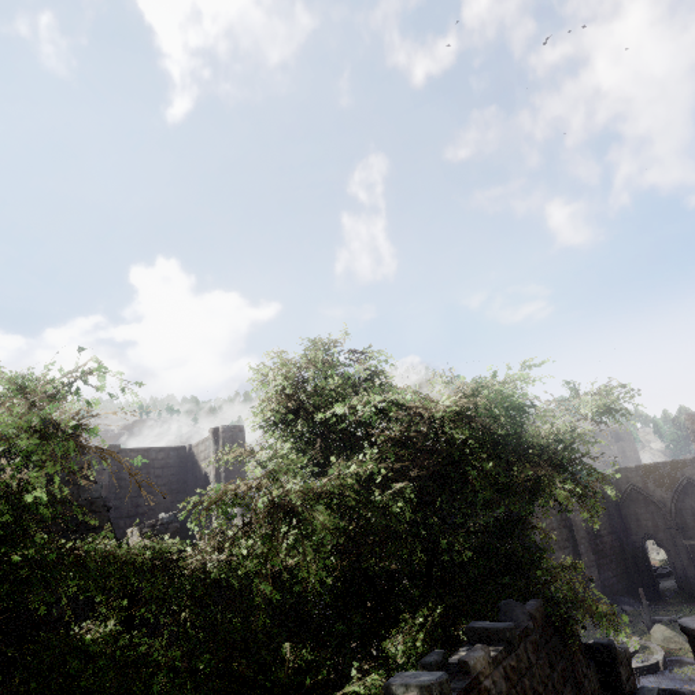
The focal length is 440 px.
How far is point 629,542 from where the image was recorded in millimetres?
35726

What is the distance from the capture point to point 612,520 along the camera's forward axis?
119 feet

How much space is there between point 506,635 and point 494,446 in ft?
11.4

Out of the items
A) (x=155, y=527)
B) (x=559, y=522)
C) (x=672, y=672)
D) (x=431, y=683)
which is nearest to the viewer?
(x=431, y=683)

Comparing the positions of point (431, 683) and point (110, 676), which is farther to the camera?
point (110, 676)

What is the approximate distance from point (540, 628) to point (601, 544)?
33.1 metres

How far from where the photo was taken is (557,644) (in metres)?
8.84

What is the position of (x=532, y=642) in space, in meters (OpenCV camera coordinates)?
(3.40, 5.37, 8.07)

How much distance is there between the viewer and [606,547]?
35131mm

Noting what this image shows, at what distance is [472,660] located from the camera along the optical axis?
6526 millimetres

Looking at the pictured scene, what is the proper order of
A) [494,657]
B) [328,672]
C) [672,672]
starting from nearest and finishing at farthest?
[494,657]
[328,672]
[672,672]

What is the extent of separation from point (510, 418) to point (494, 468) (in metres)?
1.16

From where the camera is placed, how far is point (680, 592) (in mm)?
33073

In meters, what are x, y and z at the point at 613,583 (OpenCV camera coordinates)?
(20.92, 18.49, 34.17)

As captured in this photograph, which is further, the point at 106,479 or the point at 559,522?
the point at 559,522

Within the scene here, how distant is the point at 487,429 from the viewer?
913cm

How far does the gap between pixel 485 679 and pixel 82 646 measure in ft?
21.5

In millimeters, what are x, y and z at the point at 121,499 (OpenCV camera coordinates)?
(-11782, 7982, 24047)

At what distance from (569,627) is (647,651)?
19021 mm

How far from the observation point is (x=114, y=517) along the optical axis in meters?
23.6

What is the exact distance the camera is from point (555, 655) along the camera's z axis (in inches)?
340

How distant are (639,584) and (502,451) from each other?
36.3 metres

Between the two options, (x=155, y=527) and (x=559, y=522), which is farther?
(x=559, y=522)
